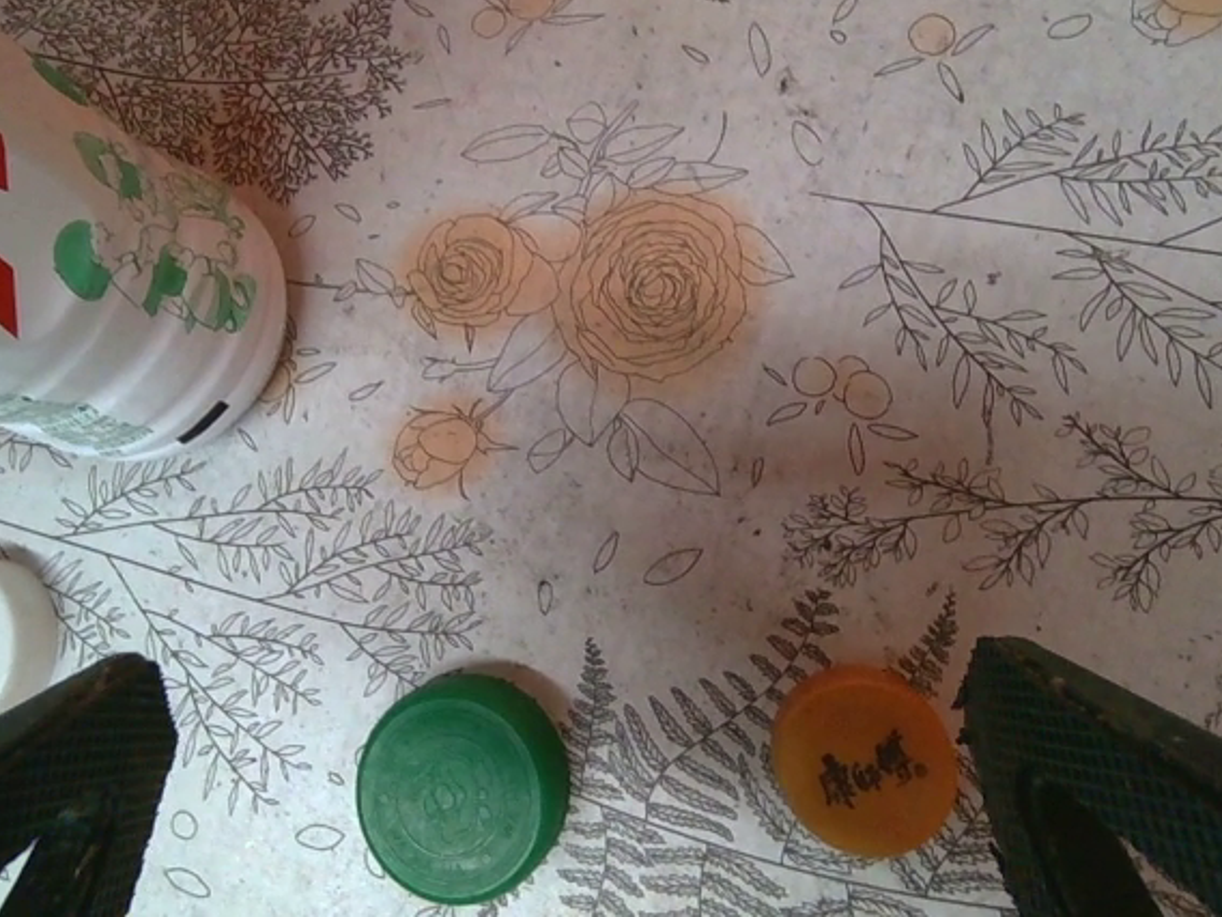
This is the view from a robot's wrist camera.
Compared with the orange cap at (865, 760), does the white bottle at (63, 293) have more room between it and the photo's top edge?

No

A point one quarter of the way from the white bottle at (63, 293) toward the orange cap at (865, 760) lies on which side of the white bottle at (63, 293), left or right?

Right

If the arm must stay on the far side of the orange cap at (865, 760) from the dark green cap at (463, 784), which side of the orange cap at (865, 760) should it be on, right or left?

Right

To crop the dark green cap at (463, 784) out of this picture while leaving the white bottle at (63, 293) in, which edge, right or left, should the crop come from?

Right

